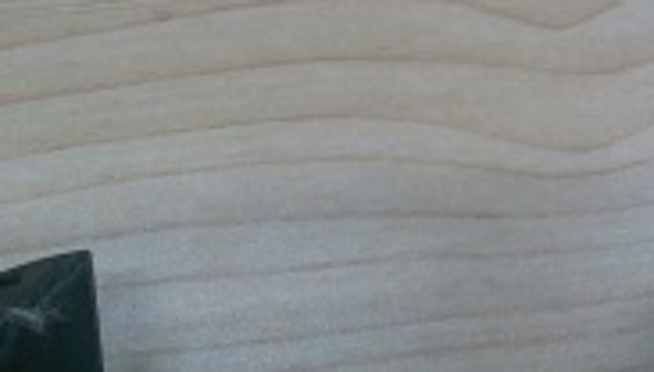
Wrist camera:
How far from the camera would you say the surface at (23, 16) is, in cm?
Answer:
Its depth is about 13.6 cm.
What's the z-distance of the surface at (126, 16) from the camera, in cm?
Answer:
I'd say 13.5 cm.
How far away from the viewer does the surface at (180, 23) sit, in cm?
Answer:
It's roughly 13.4 cm from the lens.
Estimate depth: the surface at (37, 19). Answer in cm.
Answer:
It's 13.5 cm away.
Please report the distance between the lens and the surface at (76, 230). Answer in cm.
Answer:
Roughly 11.3 cm from the viewpoint.
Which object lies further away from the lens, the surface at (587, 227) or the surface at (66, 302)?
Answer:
It would be the surface at (587, 227).
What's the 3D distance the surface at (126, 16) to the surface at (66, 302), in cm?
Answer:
Estimated: 6.9 cm.
